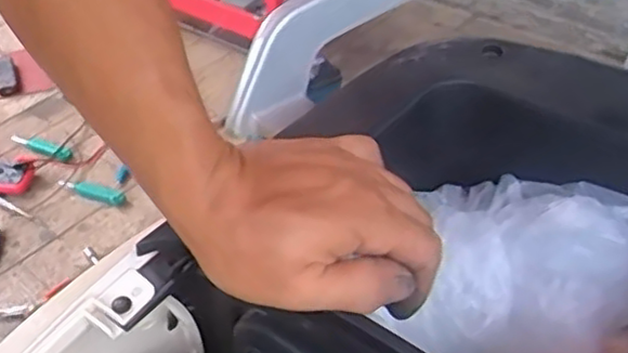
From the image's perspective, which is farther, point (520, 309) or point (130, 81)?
point (520, 309)

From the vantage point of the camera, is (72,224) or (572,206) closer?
(572,206)

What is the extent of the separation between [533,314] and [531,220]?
5.2 cm

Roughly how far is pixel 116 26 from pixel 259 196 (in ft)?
0.299

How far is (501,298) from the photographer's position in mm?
401

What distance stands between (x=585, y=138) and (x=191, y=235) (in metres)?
0.224

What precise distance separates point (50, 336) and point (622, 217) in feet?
0.978

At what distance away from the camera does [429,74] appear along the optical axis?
17.22 inches

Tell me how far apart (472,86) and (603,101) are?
6.8 centimetres

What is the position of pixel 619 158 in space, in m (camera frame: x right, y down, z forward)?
(0.155, -0.008, 0.398)

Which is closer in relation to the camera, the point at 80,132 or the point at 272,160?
the point at 272,160

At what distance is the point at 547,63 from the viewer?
1.470ft

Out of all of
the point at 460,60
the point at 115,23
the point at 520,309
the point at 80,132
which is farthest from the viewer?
the point at 80,132

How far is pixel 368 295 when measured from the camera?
0.306 m

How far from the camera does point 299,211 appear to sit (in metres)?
0.295

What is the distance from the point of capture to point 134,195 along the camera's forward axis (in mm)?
1344

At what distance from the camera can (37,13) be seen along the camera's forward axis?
26.3 cm

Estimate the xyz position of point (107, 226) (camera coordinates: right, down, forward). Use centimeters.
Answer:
(-38.5, 9.2, 127.8)

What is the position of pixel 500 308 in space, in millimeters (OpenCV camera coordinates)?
(99, 72, 398)

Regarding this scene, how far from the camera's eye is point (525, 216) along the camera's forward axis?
16.30 inches

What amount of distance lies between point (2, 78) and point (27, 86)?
0.081m

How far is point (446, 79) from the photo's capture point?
434mm

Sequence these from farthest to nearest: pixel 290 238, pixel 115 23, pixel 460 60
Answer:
1. pixel 460 60
2. pixel 290 238
3. pixel 115 23
